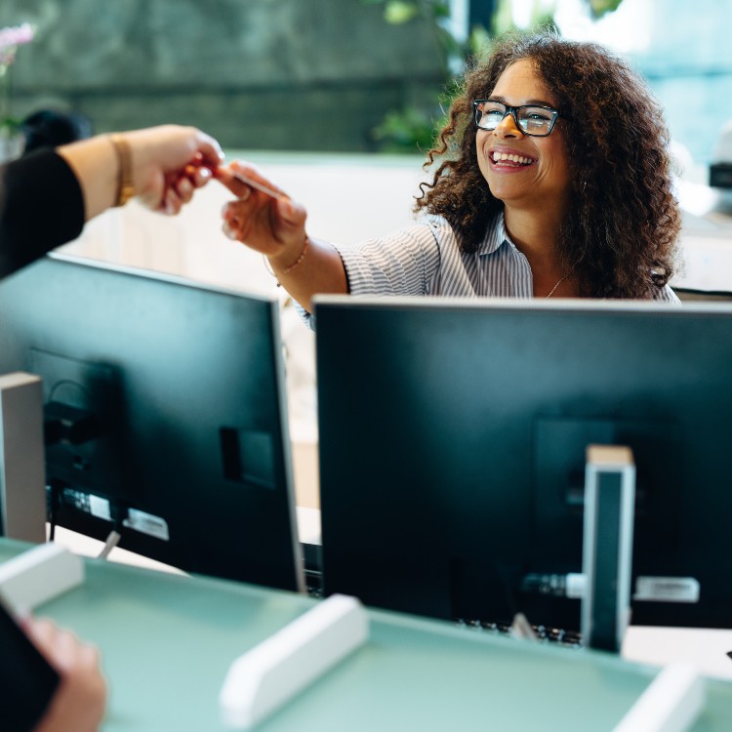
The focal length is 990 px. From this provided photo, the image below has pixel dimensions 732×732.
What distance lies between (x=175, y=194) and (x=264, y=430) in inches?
15.9

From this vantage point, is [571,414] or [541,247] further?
[541,247]

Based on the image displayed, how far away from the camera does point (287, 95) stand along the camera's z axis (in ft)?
14.0

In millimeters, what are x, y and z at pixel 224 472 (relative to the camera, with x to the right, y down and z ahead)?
(-164, 125, 1153)

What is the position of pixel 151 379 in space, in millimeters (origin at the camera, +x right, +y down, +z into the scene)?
(-259, 16, 1198)

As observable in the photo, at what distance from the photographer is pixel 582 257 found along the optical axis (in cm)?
192

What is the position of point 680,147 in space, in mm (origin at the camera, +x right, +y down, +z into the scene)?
(914, -633, 2873)

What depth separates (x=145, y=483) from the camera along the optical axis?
49.0 inches

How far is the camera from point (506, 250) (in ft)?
6.39

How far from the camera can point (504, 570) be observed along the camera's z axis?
1094 mm

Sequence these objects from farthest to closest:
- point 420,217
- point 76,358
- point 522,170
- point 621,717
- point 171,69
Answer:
1. point 171,69
2. point 420,217
3. point 522,170
4. point 76,358
5. point 621,717

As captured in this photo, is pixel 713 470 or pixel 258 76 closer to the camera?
pixel 713 470

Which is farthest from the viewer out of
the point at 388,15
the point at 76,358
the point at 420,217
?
the point at 388,15

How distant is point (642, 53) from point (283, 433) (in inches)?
114

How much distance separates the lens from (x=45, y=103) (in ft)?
15.1

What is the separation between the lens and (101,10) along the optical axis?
438 centimetres

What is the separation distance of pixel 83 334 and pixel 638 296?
3.70ft

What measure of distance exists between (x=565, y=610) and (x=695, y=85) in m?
2.89

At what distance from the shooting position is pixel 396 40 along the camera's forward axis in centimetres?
397

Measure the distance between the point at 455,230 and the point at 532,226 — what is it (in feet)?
0.51

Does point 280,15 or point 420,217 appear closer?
point 420,217

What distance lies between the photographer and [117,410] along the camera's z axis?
124 cm

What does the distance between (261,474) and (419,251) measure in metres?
0.91
